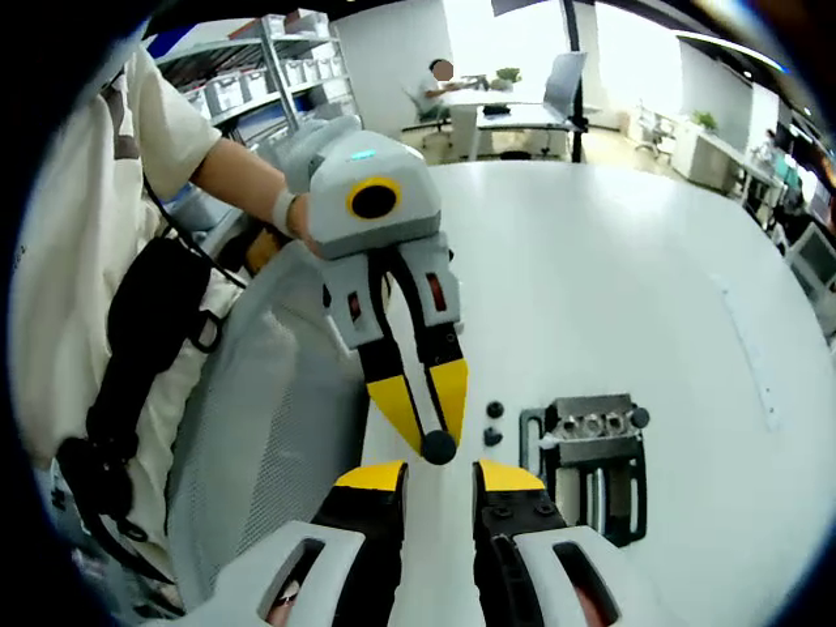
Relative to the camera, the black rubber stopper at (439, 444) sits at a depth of 13 cm.
